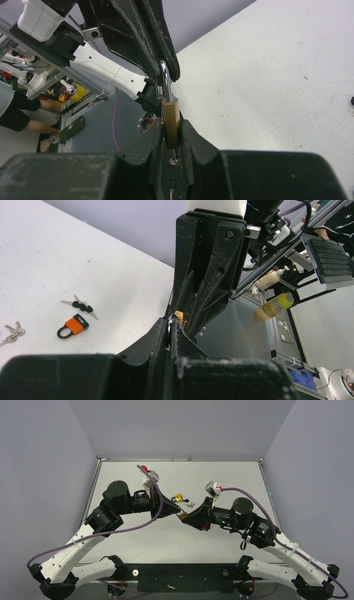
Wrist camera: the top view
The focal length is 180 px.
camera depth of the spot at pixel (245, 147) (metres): 0.455
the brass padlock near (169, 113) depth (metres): 0.125
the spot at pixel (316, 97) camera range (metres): 0.435
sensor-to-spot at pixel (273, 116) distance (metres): 0.460
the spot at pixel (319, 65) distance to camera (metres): 0.469
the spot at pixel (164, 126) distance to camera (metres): 0.125
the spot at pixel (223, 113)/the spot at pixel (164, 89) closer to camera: spot at pixel (164, 89)
